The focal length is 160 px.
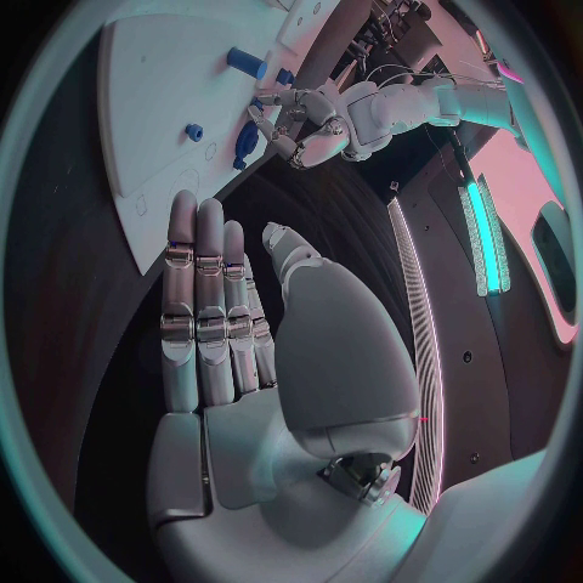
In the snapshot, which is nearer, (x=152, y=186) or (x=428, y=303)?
(x=152, y=186)

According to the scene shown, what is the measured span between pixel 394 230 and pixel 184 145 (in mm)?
2832

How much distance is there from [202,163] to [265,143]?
0.881ft

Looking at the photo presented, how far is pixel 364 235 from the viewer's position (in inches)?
54.96

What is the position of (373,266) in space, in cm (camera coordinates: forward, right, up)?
(127.8, 73.9, 16.8)

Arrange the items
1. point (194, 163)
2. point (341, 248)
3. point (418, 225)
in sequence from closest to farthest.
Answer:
point (194, 163), point (341, 248), point (418, 225)

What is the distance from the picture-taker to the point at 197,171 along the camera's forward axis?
0.610ft

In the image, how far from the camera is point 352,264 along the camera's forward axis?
1.084 metres

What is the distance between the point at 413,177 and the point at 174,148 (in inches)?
136.00

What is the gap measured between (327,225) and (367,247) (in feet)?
1.735

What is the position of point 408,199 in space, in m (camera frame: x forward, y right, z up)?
(2.107, 2.021, 1.218)

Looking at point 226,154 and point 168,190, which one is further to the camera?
point 226,154

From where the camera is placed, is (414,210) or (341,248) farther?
(414,210)

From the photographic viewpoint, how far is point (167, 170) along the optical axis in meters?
0.129

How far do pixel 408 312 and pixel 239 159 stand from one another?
1.948 meters

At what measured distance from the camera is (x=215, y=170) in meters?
0.232

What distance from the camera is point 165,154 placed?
11.2 centimetres

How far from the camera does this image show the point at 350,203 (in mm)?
1457

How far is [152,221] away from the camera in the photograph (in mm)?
149

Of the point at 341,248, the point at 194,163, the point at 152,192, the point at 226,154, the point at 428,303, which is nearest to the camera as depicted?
the point at 152,192

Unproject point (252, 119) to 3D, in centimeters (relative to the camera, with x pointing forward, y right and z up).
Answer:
(23.3, -6.4, 25.3)

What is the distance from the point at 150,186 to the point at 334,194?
1.448m

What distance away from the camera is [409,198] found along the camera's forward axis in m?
2.088
